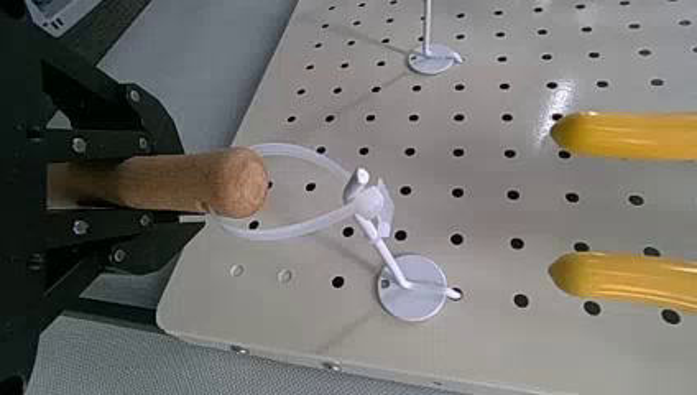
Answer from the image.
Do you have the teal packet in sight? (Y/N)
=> N
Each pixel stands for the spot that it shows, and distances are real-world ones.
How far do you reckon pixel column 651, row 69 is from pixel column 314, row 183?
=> 223 mm
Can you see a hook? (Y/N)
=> Y
